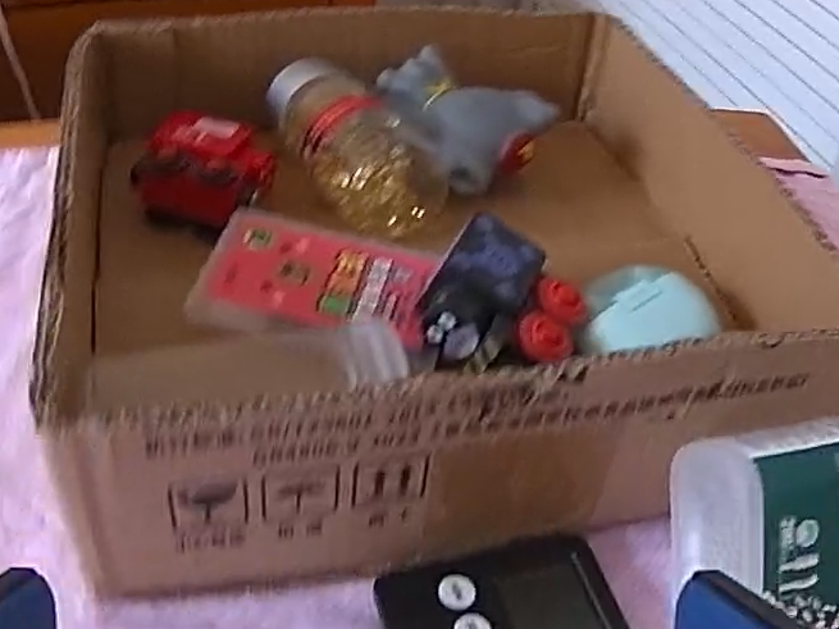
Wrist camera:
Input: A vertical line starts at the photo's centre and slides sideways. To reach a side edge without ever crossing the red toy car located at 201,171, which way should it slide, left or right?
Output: right
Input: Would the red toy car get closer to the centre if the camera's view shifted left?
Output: yes
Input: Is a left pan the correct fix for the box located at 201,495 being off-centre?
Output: yes
